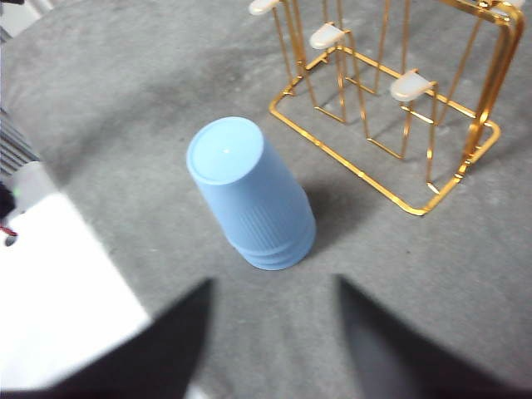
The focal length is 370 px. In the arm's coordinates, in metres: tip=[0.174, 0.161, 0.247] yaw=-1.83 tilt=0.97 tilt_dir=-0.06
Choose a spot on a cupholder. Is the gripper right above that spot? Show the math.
Cupholder: at (490, 75)
Spot straight below the gripper: (347, 379)
Offset right in the picture ≈ 0.131 m
Offset up in the picture ≈ 0.174 m
Picture right, in the arm's axes = (cos(yaw), sin(yaw)) = (cos(-1.83), sin(-1.83)) = (-0.256, -0.967)
Picture up, in the arm's axes = (-sin(yaw), cos(yaw)) = (0.967, -0.256)
Move = offset right * picture right + offset up * picture up = 0.131 * (-0.256, -0.967) + 0.174 * (0.967, -0.256) = (0.135, -0.171) m
Goal = tip + move = (0.174, 0.161) + (0.135, -0.171) = (0.309, -0.010) m
Distance to move = sqrt(0.135^2 + (-0.171)^2) = 0.218 m
Lined up (within 0.02 m)? 0.218 >= 0.02, so no
